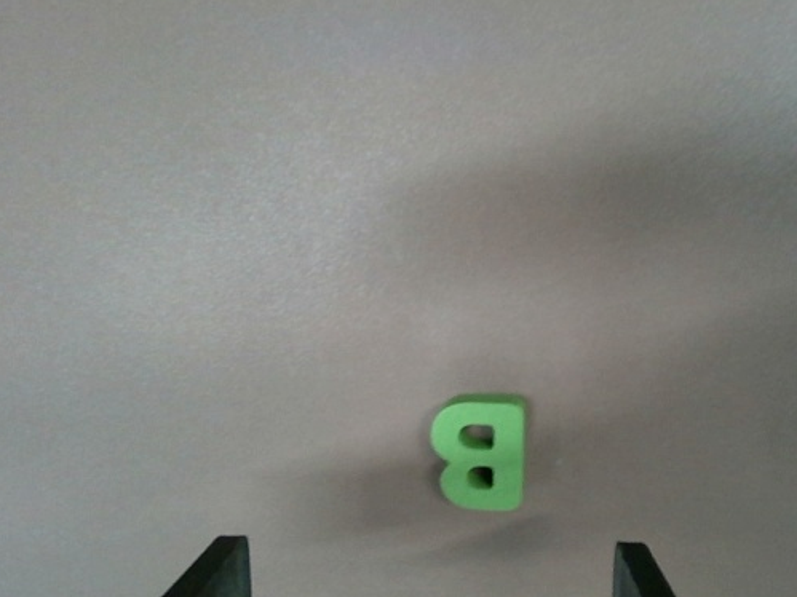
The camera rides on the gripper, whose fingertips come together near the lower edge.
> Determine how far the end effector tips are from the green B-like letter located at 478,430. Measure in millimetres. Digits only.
39
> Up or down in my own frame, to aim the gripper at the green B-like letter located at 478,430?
up
